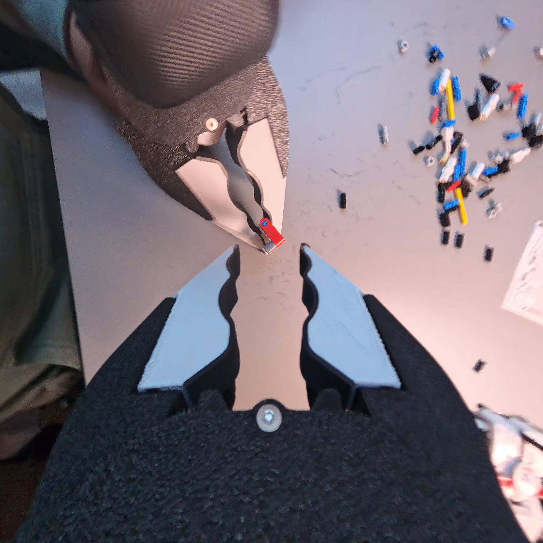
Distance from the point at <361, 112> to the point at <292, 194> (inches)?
roughly 4.4 inches
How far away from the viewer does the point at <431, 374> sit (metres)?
roughly 0.065 metres
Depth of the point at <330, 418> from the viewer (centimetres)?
roughly 5.2 centimetres
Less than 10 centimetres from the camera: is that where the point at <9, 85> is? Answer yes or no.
no
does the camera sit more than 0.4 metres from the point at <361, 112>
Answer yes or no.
no
